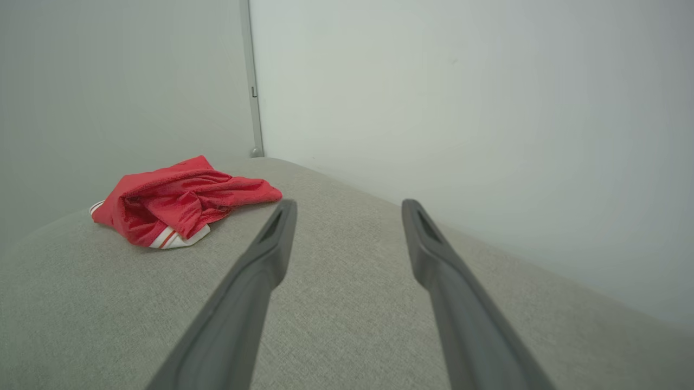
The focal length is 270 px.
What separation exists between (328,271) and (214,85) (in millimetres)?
769

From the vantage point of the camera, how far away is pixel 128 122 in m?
0.687

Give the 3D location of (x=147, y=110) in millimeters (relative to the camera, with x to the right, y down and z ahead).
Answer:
(-543, -224, 710)

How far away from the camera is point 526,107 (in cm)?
46.2

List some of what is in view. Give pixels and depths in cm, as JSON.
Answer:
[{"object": "garment", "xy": [179, 202], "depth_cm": 35.4}]

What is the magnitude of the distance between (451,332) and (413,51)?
1.986 feet

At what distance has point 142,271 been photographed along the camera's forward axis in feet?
1.004

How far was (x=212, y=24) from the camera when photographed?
0.763m

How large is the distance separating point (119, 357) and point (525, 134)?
0.641 m

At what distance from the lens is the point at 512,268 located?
14.31 inches

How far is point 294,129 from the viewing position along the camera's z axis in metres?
0.876

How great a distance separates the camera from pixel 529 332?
0.879 feet

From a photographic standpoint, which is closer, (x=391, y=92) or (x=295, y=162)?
(x=391, y=92)

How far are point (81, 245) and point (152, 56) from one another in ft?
1.877

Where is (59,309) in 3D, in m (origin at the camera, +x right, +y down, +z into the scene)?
(-0.303, 0.125, 0.262)

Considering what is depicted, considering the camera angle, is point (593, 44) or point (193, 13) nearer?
point (593, 44)

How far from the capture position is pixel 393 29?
57.0 centimetres
